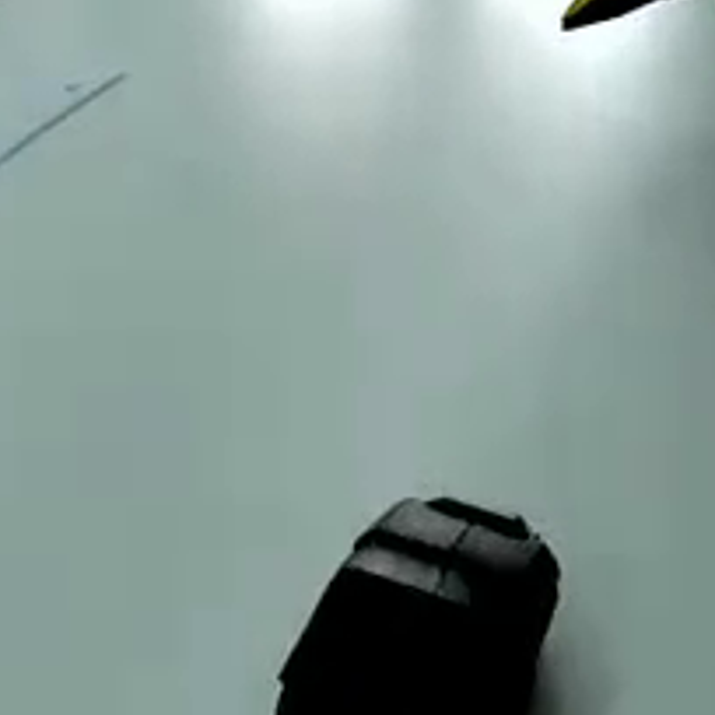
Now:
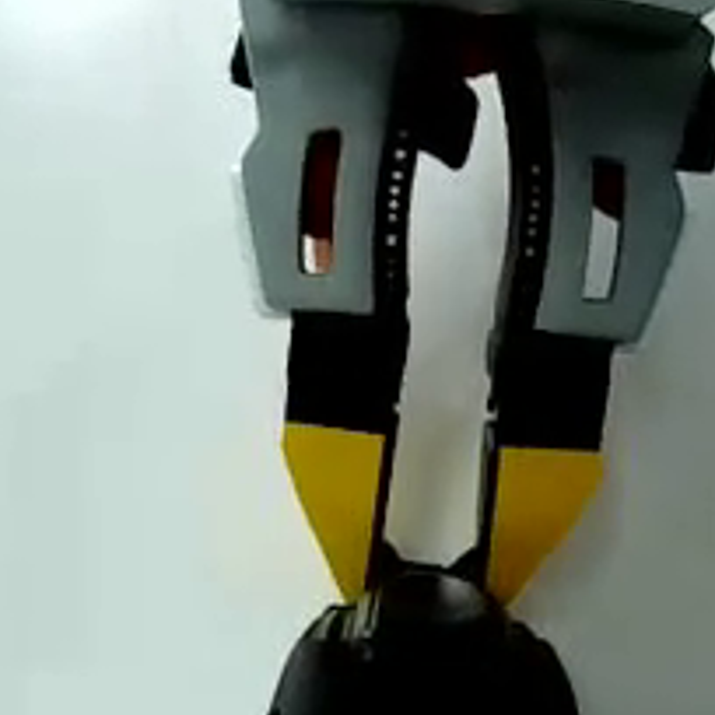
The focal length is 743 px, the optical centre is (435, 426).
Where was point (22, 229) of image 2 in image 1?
[284, 268]
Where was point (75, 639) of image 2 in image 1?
[257, 544]
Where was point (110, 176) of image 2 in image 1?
[358, 247]
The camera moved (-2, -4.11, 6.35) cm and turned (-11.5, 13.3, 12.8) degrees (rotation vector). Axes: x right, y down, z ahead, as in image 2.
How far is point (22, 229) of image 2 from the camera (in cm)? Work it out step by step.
Match in image 1: (284, 268)
Lens distortion: too large to triangulate
Depth by eye ≈ 22.4 cm
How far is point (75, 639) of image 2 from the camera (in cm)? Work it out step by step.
Match in image 1: (257, 544)
Lens distortion: too large to triangulate
Depth by eye ≈ 16.1 cm
